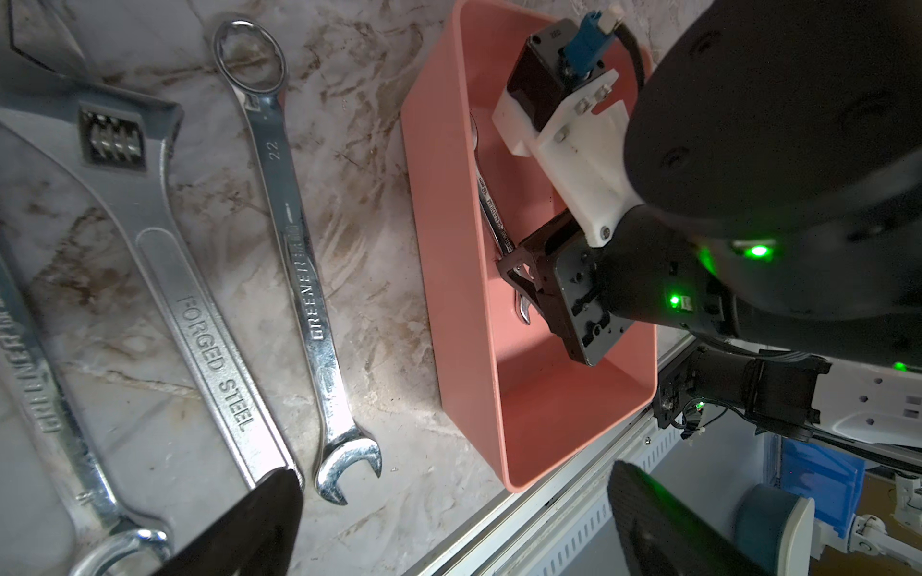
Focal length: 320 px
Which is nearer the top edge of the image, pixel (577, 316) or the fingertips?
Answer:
Pixel (577, 316).
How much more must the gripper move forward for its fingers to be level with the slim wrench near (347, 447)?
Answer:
Approx. 0.083 m.
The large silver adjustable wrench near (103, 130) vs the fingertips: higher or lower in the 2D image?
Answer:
Higher.
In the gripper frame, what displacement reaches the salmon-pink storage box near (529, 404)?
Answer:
0.059 m right / 0.100 m down / 0.132 m forward.
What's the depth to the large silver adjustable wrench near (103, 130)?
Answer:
Approx. 0.134 m.
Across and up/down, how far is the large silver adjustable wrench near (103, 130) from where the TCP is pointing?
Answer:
0.146 m left / 0.086 m up.
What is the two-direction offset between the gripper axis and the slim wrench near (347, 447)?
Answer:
0.070 m left / 0.086 m down.
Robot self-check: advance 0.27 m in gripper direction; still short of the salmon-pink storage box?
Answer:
No.
